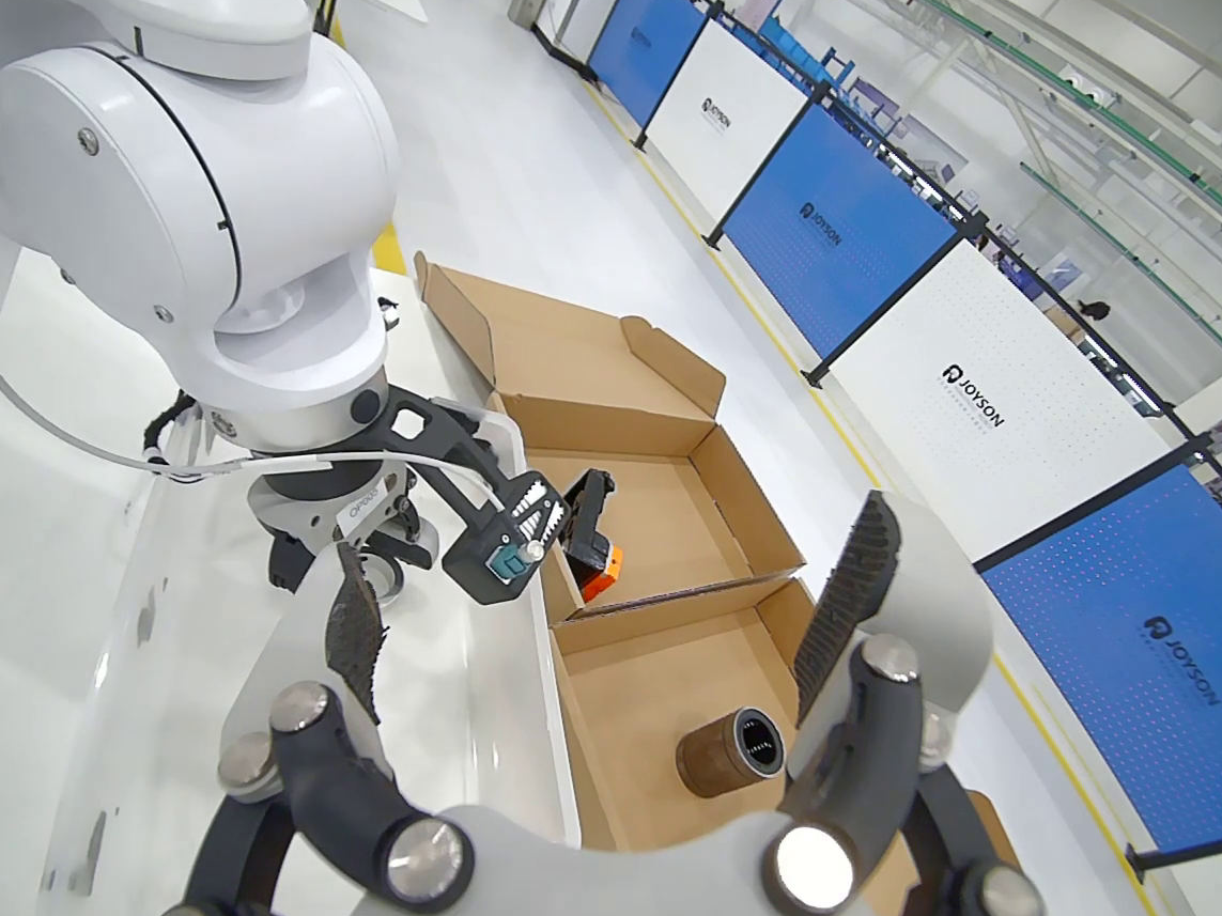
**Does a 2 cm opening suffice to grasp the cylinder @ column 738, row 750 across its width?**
No

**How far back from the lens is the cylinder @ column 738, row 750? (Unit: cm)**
About 36.0 cm

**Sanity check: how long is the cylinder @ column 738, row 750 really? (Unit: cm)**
About 8.3 cm

